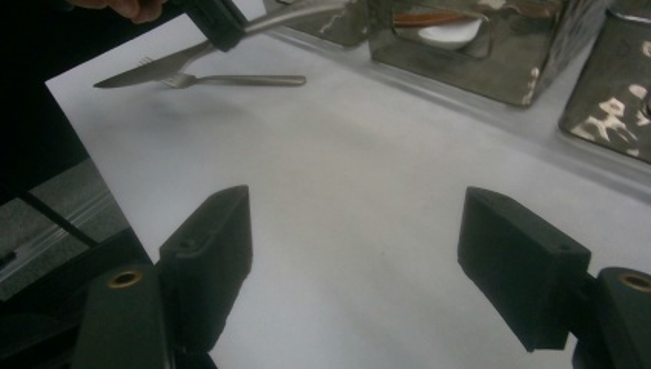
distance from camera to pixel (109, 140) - 12.6 inches.
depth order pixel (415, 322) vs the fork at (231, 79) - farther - The fork at (231, 79).
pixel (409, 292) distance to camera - 6.9 inches.
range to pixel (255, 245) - 8.4 inches.
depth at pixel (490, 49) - 8.9 inches.
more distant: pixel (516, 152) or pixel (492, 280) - Pixel (516, 152).
